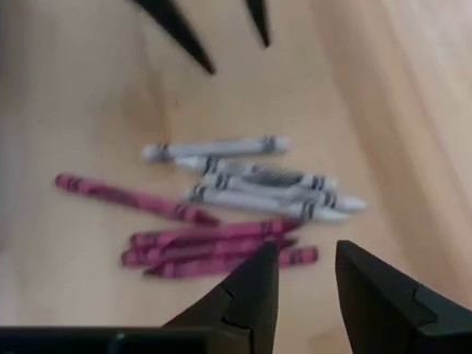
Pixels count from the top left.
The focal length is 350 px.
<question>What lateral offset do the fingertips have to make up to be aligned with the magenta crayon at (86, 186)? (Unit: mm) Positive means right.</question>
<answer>-114</answer>
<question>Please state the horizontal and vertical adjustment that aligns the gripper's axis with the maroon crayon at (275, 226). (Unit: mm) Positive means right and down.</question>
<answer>[-12, 29]</answer>
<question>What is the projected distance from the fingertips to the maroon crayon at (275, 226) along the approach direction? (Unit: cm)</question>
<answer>7.5</answer>
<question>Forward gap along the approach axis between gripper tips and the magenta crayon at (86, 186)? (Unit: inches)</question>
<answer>3.2</answer>
